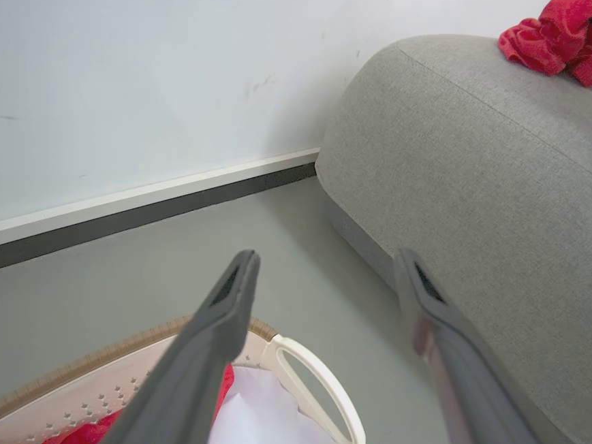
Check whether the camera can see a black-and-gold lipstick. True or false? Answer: False
How much distance separates the camera from the surface at (x=562, y=94)? Roughly is fine. Answer: 34 centimetres
Check the photo: how much farther is the dark baseboard seen at (x=86, y=225) than the surface at (x=446, y=169)? Roughly is fine. Answer: 11 centimetres
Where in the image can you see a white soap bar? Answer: White soap bar not visible
